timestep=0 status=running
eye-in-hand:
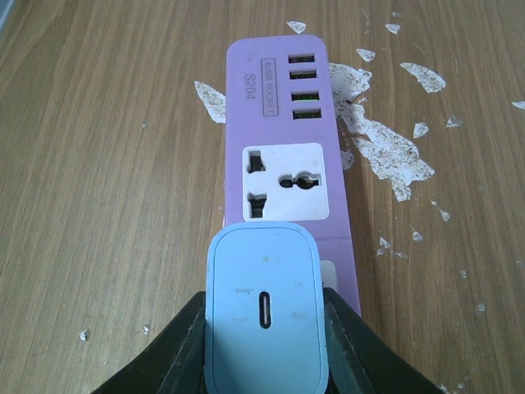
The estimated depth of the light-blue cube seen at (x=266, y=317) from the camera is 7.6 cm.
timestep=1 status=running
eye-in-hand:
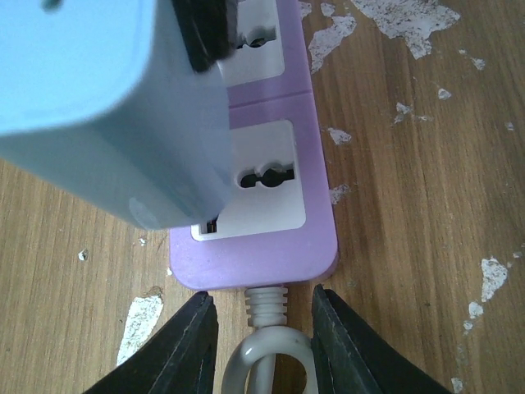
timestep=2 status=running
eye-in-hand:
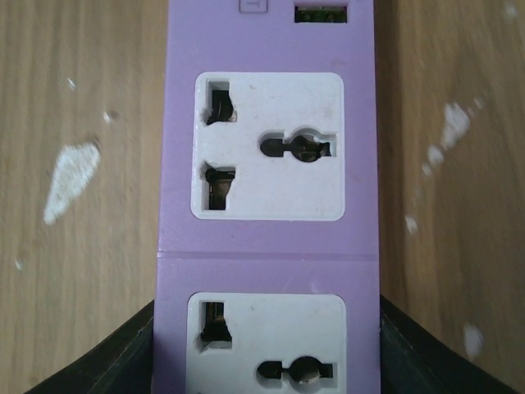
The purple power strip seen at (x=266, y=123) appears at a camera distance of 7.1 cm.
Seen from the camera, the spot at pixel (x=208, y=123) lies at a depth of 7.5 cm.
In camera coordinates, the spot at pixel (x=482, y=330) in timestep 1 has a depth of 9.9 cm.
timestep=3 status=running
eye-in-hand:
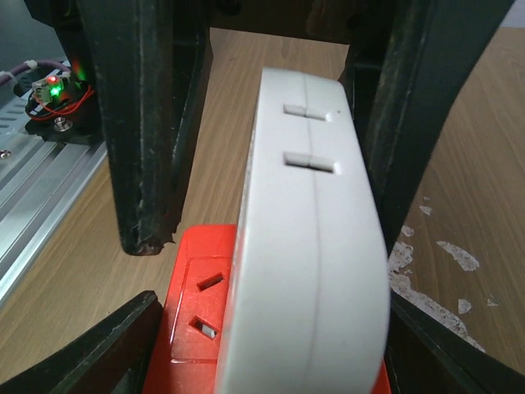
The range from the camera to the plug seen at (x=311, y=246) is 5.0 cm.
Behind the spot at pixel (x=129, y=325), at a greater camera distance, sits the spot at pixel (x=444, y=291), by 12.0 cm.
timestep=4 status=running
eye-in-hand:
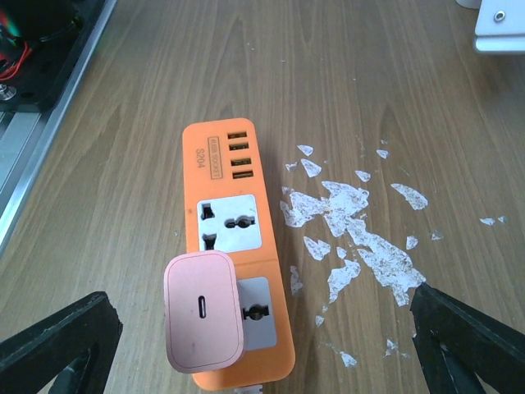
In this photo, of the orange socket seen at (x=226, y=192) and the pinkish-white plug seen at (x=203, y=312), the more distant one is the orange socket.
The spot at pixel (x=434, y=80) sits 28.5 cm from the camera.
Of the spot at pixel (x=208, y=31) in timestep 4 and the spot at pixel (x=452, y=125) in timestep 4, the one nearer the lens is the spot at pixel (x=452, y=125) in timestep 4.
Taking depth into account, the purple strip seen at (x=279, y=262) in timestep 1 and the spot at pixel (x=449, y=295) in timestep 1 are 6.1 cm apart.
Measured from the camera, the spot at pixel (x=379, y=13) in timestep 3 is 8.4 cm away.
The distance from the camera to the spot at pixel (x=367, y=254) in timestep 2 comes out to 6.8 cm.
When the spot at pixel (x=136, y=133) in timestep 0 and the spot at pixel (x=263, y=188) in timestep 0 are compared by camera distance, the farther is the spot at pixel (x=136, y=133) in timestep 0.
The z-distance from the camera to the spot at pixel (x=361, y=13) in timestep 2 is 7.4 cm.
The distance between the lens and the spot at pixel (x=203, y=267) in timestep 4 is 12.4 cm.
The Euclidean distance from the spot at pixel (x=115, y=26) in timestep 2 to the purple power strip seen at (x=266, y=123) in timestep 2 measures 7.7 cm.
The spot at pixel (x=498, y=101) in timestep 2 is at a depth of 10.2 cm.
